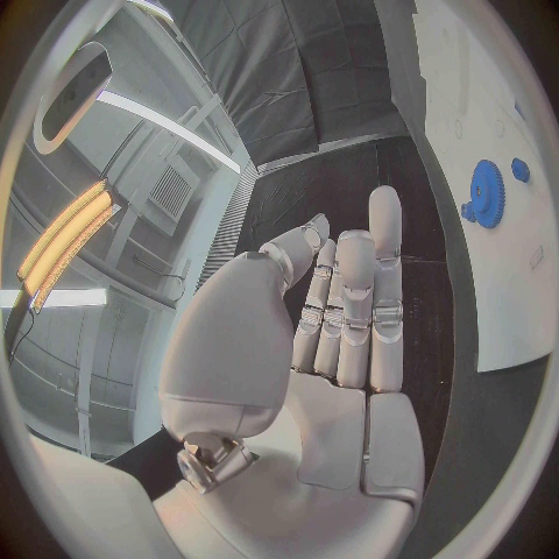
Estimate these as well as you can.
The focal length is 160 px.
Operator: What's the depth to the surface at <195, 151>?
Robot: Roughly 1827 millimeters.
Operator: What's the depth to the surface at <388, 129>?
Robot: Roughly 728 millimeters.
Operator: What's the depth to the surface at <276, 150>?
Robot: Roughly 1150 millimeters.
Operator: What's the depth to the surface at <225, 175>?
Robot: Roughly 2015 millimeters.
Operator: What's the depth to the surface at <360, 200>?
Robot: Roughly 748 millimeters.
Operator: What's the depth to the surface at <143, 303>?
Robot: Roughly 1176 millimeters.
